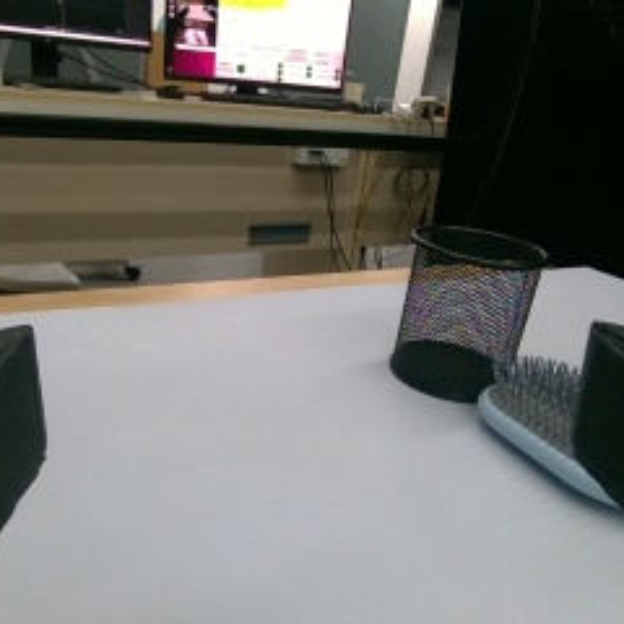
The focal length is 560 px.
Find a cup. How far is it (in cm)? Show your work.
Pixel: (479, 266)
Edge pixels: (405, 305), (523, 324)
Apparent size = √((523 - 405)² + (324 - 305)²) = 120 px
Actual size ≈ 7.3 cm
Depth = focal length · actual size / apparent size = 560 · 7.3 / 120 = 34.1 cm
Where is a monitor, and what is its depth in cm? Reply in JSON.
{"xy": [248, 45], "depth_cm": 177.5}
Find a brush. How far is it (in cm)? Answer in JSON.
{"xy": [529, 404], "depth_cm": 33.1}
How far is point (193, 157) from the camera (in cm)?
151.6
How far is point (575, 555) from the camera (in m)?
0.248
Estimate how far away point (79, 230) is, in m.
1.485
